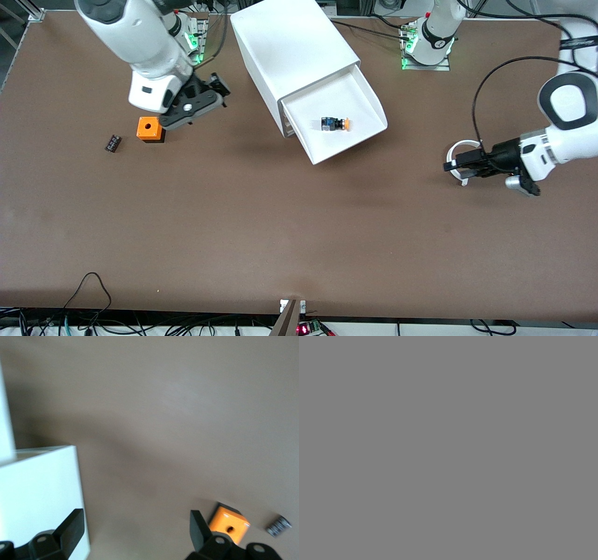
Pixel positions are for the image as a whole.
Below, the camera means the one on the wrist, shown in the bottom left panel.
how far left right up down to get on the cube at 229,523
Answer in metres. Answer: 0.224 right / 0.178 down
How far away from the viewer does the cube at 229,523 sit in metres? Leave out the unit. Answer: 0.482
